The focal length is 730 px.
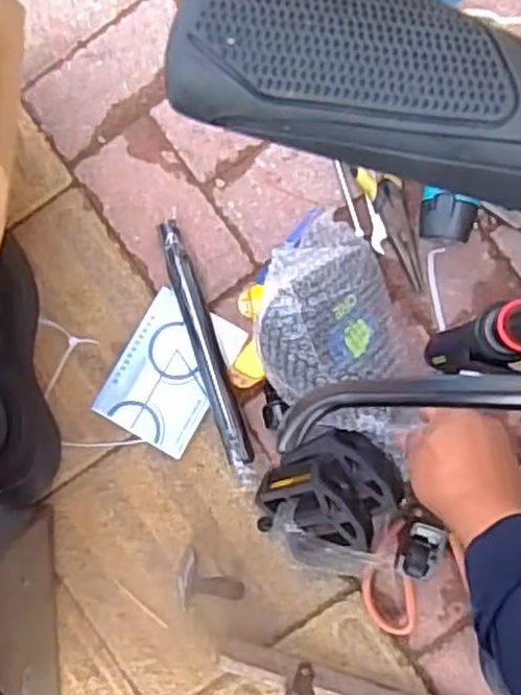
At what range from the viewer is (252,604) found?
0.75 metres

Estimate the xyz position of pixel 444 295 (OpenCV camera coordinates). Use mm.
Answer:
(175, -52, 735)

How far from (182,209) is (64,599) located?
0.42 m

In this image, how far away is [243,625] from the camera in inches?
29.66

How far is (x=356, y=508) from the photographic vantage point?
0.69m

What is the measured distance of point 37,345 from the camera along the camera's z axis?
2.427ft

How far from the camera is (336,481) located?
688mm

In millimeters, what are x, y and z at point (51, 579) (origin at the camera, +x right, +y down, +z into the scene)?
(-214, 235, 730)

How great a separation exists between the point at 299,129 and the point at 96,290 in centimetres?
61.5

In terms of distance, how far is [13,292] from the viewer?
2.238ft

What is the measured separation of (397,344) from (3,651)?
0.43 m

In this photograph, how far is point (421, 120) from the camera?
0.14 m

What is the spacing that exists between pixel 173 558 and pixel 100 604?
91 mm

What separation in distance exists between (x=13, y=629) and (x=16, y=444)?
15.8 centimetres

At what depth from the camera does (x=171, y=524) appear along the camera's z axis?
746 mm

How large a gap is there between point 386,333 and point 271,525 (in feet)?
0.71

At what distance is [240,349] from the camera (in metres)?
0.74

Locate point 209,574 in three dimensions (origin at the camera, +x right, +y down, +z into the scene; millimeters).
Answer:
(-55, 228, 745)
